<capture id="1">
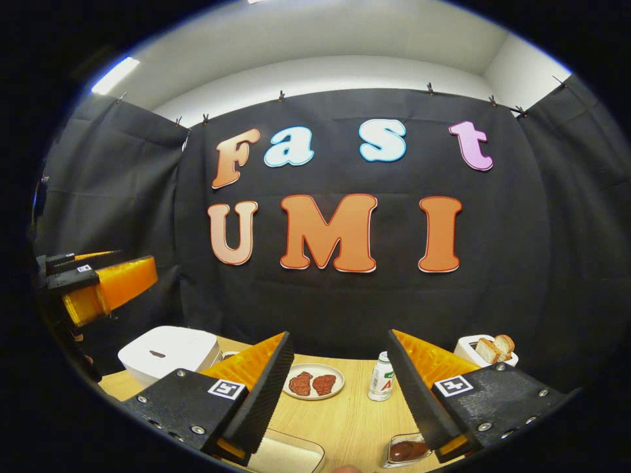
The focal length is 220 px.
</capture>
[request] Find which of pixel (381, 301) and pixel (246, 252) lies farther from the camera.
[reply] I think pixel (246, 252).
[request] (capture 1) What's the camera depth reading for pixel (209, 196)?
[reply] About 0.872 meters from the camera.
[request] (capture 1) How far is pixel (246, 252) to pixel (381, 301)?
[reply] About 0.559 meters.
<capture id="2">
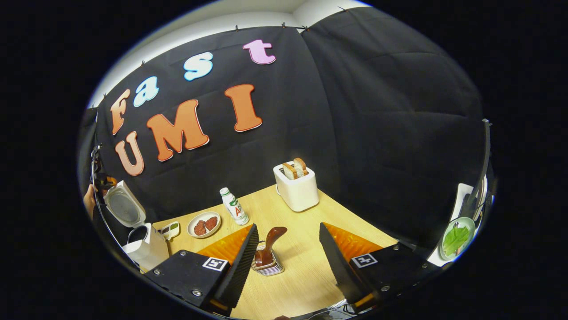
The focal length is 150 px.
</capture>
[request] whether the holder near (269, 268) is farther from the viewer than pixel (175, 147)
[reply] no
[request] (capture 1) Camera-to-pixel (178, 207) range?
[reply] Approximately 0.896 meters.
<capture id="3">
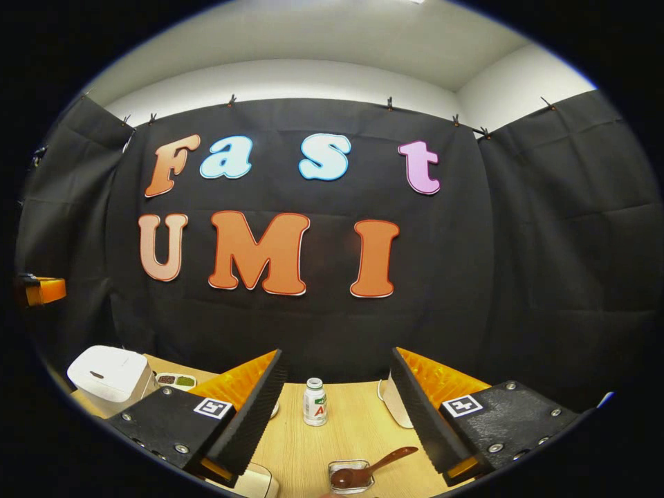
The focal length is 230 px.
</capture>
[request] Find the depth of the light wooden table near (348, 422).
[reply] Estimated at 0.425 meters.
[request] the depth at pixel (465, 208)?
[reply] Somewhere near 0.828 meters.
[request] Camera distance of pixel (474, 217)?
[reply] The depth is 0.825 meters.
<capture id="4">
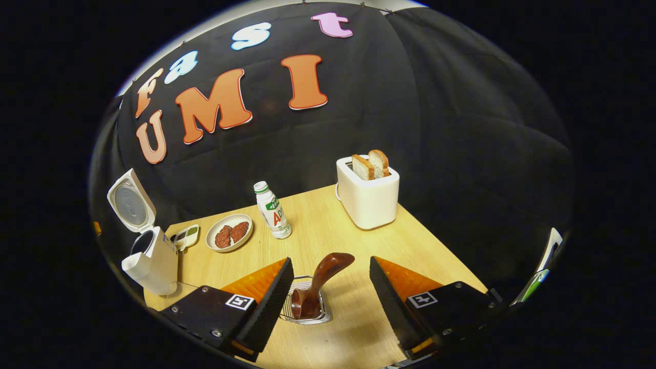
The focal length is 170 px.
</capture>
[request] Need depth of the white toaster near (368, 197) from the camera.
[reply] It's roughly 0.364 meters from the lens.
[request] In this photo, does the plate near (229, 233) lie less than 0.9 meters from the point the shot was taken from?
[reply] yes
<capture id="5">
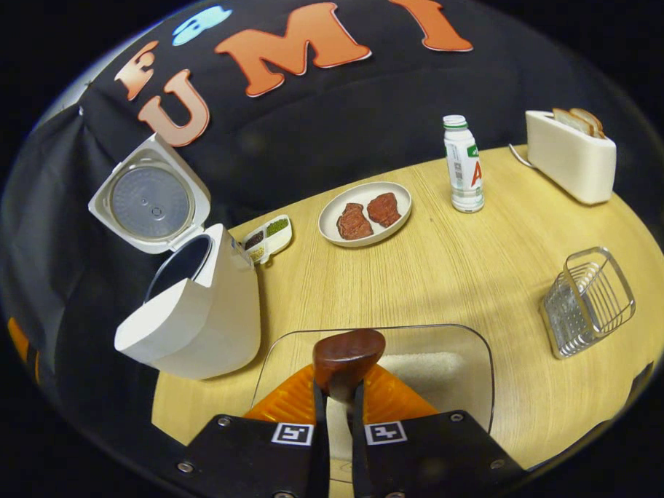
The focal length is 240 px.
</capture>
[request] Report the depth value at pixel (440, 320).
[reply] It's about 0.257 meters away.
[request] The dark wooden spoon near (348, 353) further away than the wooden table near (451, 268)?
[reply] no
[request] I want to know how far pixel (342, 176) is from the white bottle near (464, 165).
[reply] It comes to 0.440 meters.
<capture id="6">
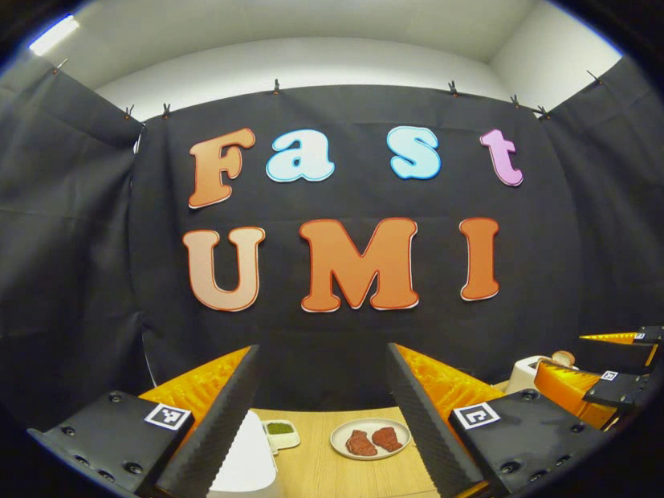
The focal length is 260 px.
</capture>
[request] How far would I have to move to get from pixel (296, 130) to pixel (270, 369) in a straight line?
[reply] Roughly 0.953 meters.
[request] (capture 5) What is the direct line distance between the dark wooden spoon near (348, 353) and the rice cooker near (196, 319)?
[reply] They're about 0.222 meters apart.
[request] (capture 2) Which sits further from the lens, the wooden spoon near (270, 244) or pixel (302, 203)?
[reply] Pixel (302, 203), it's more distant.
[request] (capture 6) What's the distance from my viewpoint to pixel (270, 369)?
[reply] I'd estimate 0.743 meters.
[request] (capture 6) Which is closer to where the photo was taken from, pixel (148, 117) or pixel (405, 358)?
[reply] I'd say pixel (405, 358).
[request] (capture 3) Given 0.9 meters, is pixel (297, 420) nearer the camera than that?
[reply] yes
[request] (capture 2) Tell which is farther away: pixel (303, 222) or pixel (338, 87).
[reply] The farther one is pixel (338, 87).
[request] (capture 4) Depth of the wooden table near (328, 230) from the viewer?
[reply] That's 0.463 meters.
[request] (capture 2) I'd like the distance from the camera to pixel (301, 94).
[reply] 0.819 meters, roughly.
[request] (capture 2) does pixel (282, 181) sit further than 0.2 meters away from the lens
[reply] yes
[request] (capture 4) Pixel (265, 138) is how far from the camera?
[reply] Pixel (265, 138) sits about 0.622 meters away.
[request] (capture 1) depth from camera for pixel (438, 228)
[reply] It's 0.660 meters away.
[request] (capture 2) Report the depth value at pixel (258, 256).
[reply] Around 0.262 meters.
